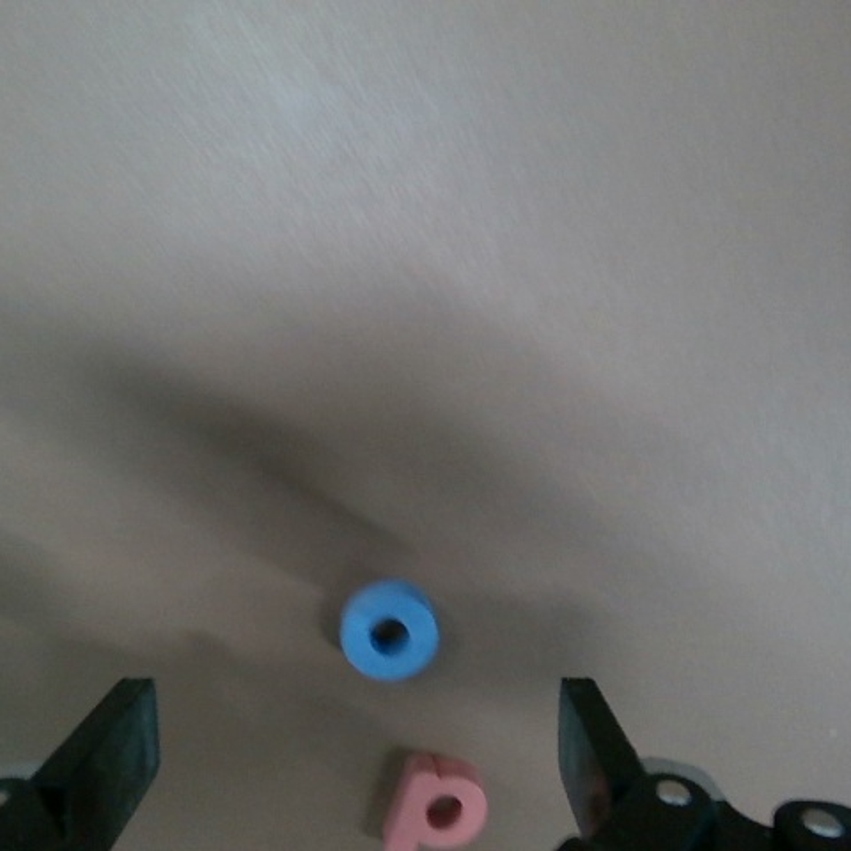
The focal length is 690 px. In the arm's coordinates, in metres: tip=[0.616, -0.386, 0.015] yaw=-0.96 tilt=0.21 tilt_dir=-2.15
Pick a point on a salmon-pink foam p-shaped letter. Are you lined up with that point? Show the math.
Salmon-pink foam p-shaped letter: pixel (438, 811)
Where the gripper would land: (357, 648)
Gap right in the image ~ 0.023 m
Gap up in the image ~ -0.058 m
Image right, in the arm's axes = (cos(yaw), sin(yaw)) = (cos(-0.96), sin(-0.96)) = (0.574, -0.819)
Image up, in the arm's axes = (-sin(yaw), cos(yaw)) = (0.819, 0.574)
Move = gap right * image right + gap up * image up = 0.023 * (0.574, -0.819) + (-0.058) * (0.819, 0.574) = (-0.034, -0.052) m
Goal = tip + move = (0.616, -0.386) + (-0.034, -0.052) = (0.582, -0.438) m
Length of the move = sqrt((-0.034)**2 + (-0.052)**2) = 0.062 m
Lined up (within 0.02 m)? 0.062 >= 0.02, so no
